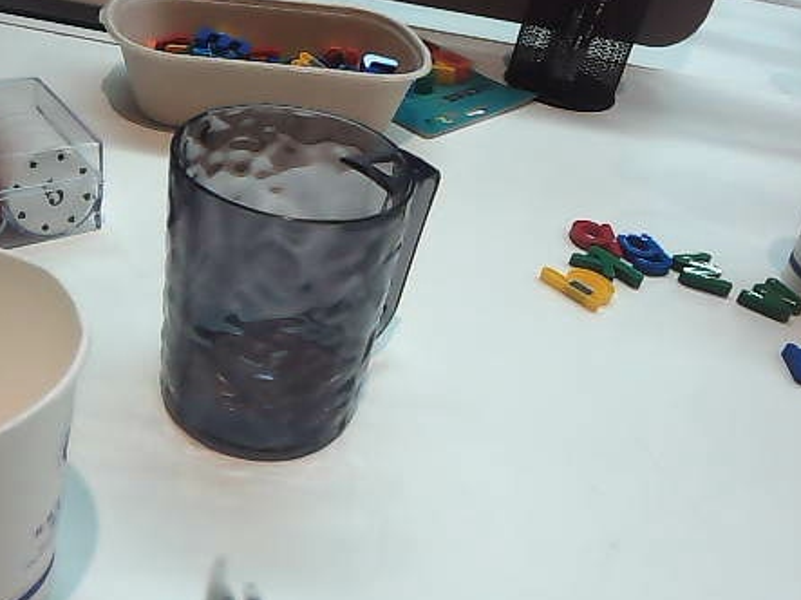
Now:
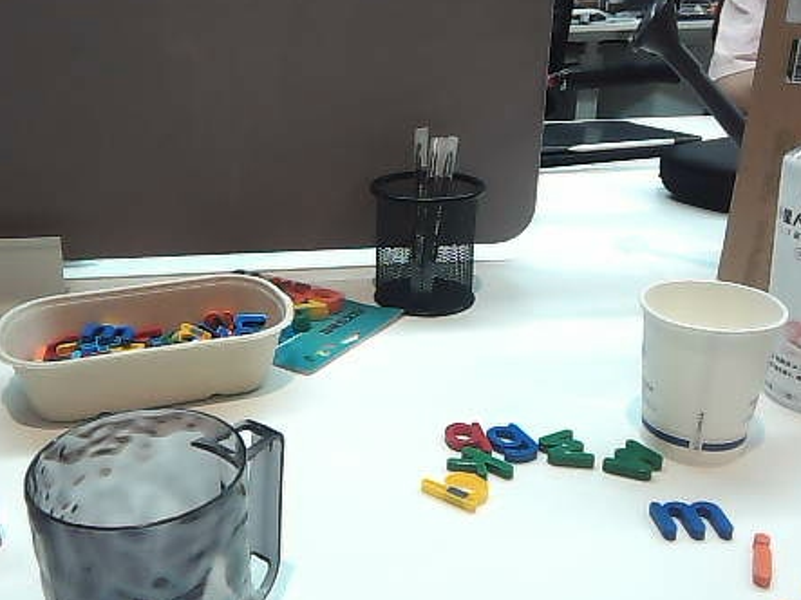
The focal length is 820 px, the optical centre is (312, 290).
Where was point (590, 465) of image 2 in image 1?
[724, 293]
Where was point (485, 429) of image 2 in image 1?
[616, 233]
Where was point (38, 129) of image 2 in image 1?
out of view
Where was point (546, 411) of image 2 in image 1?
[684, 230]
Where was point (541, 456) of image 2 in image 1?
[672, 273]
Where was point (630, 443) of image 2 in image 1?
[772, 281]
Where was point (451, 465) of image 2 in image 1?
[574, 260]
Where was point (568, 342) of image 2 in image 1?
[713, 168]
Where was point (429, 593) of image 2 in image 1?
[539, 377]
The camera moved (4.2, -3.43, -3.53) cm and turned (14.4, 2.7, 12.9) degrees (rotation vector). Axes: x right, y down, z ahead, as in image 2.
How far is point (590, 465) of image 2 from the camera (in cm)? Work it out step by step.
Match in image 1: (724, 293)
Lens distortion: small
With the camera's turn undone = (724, 293) rotated by (-14.4, -2.7, -12.9) degrees = (697, 410)
Shift in x = 697 − 590 = 107 px
Pixels from centre = 697 − 312 = 385 px
Depth = (focal length × move right − pixels from centre × move ahead) / shift = (820 × 4.2 − 385 × (-3.53)) / 107 = (3444 − (-1359.05)) / 107 = 4803.05 / 107 = 44.9 cm
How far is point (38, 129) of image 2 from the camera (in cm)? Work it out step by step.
Match in image 1: out of view, so can't triangulate
Estimated depth ≈ 68.9 cm
